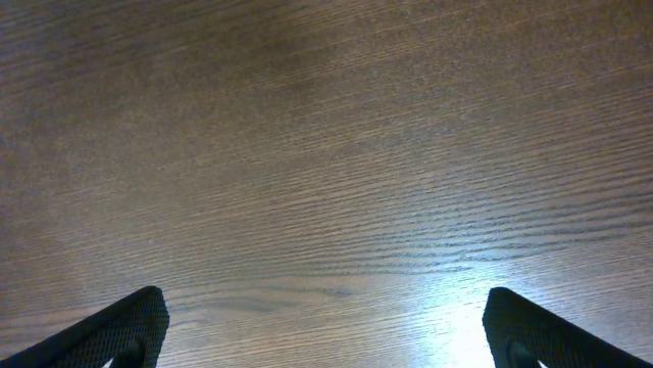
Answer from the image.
Seen from the camera, pixel [252, 133] lies at a depth of 19.8 cm.
Between pixel [333, 142] and pixel [131, 345], the one that lies farther from the camera is pixel [333, 142].
Pixel [218, 208] has a depth from the camera of 20.7 cm.
distance from pixel [218, 208] to pixel [424, 151] is roughly 13.0 cm
A straight line from pixel [615, 55] to pixel [333, 142] would be 16.1 cm long.
